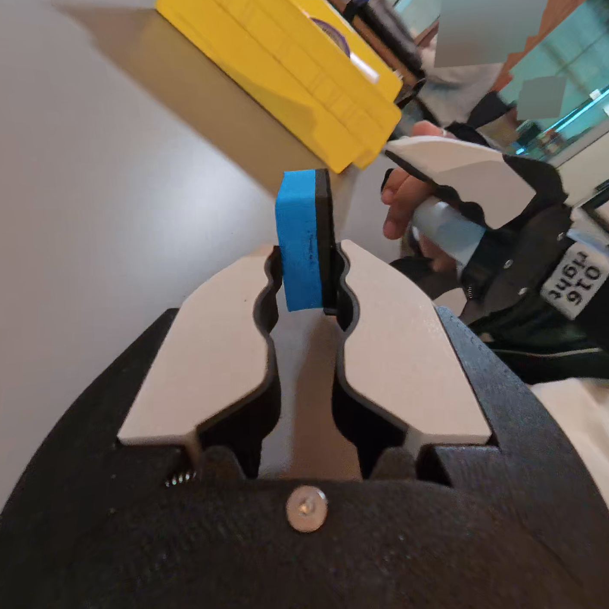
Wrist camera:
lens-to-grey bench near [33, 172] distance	0.17 m
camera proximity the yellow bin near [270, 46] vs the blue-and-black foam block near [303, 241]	the blue-and-black foam block
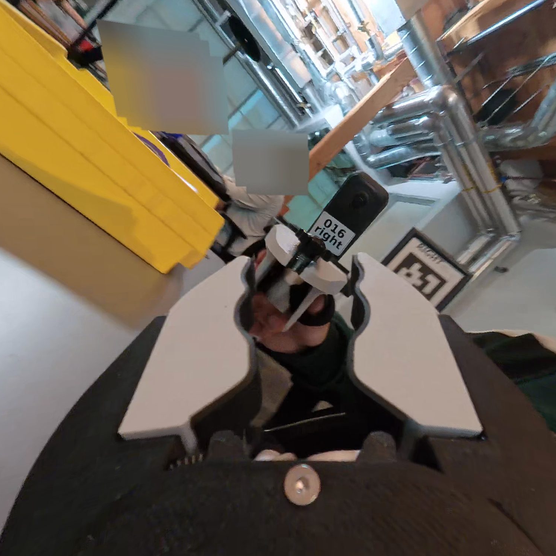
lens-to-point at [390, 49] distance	2.65 m
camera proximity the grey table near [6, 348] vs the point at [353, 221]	the grey table near [6, 348]
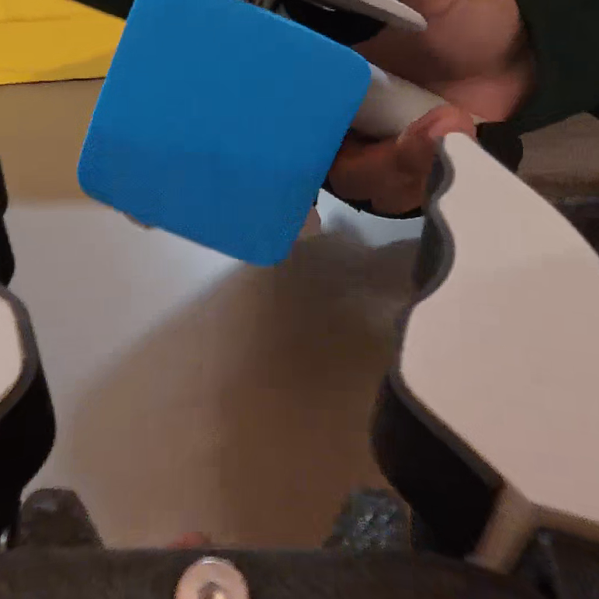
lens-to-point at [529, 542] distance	0.07 m
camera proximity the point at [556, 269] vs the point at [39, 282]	the point at [556, 269]
